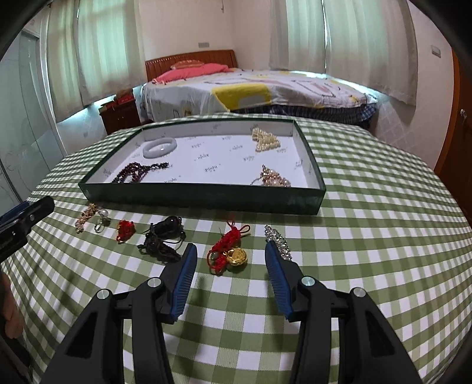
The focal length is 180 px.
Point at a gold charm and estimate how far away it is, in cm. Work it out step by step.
Pixel: (232, 251)
Edges: (226, 260), (246, 253)
Apparent size = sqrt((246 - 226)^2 + (260 - 253)^2) = 21 px
Physical size: about 1.7 cm
Depth = focal length * physical size / apparent size = 180 * 1.7 / 21 = 14.6 cm
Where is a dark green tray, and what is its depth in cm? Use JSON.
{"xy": [203, 196], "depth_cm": 18.0}
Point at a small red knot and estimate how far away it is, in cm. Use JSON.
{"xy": [125, 230], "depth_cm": 16.9}
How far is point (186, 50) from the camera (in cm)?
184.0
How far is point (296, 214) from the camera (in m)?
0.179
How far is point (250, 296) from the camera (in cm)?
12.4
